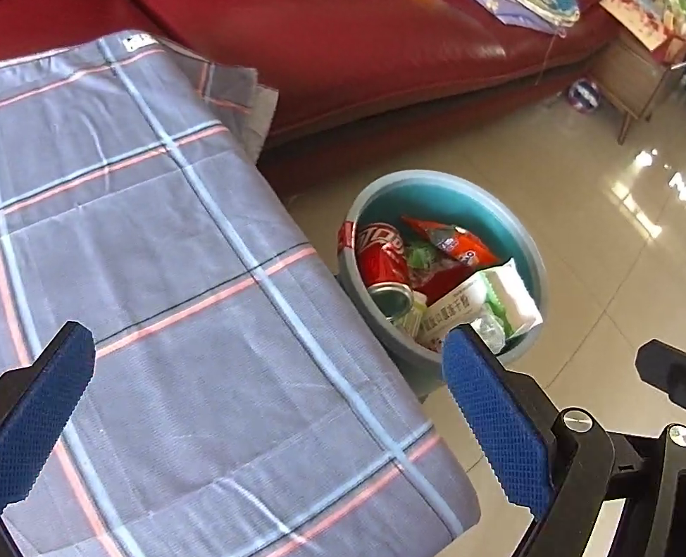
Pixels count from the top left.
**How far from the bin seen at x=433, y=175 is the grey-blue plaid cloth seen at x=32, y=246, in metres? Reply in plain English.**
The grey-blue plaid cloth seen at x=32, y=246 and the bin seen at x=433, y=175 sit about 0.414 m from each other.

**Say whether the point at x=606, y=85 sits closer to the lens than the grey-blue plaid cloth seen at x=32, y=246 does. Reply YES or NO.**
NO

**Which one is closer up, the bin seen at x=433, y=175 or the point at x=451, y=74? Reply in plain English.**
In the comparison between the bin seen at x=433, y=175 and the point at x=451, y=74, the closer to the camera is the bin seen at x=433, y=175.

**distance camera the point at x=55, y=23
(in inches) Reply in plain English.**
From where the picture was taken, the point at x=55, y=23 is about 20.8 in away.

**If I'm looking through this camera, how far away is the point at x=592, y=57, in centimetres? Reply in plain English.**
The camera sees the point at x=592, y=57 at a depth of 139.8 cm.

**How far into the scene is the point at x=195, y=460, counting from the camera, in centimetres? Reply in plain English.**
The point at x=195, y=460 has a depth from the camera of 22.9 cm.

